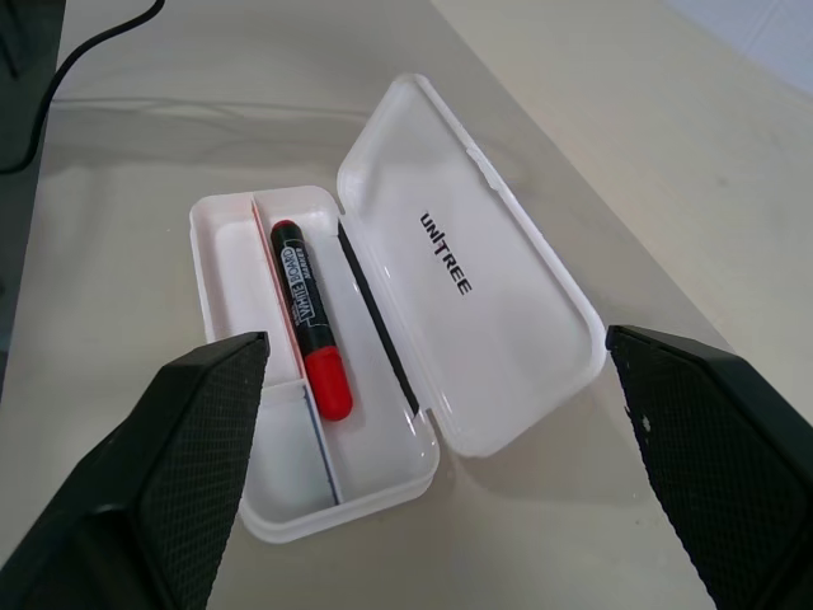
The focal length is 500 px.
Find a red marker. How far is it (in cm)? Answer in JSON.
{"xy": [314, 337], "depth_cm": 24.6}
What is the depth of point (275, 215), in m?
0.319
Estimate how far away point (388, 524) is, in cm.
21.7
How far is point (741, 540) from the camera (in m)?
0.064
